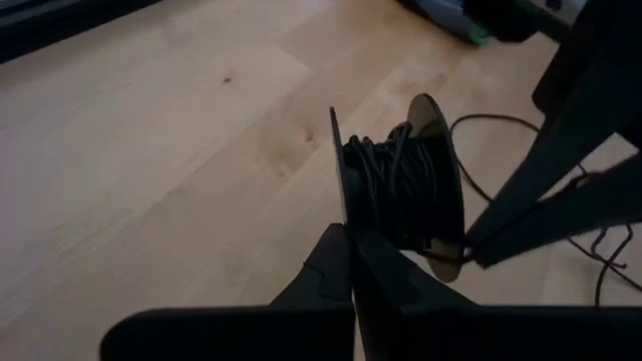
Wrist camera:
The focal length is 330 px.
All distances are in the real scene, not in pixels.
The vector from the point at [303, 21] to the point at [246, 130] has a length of 5.3 inches.
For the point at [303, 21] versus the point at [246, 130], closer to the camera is the point at [246, 130].
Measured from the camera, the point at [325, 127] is 9.1 inches away.
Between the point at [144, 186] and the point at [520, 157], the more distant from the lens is the point at [520, 157].
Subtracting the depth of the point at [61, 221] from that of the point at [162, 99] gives 1.9 inches.
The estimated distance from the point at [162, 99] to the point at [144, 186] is 2.5 inches.
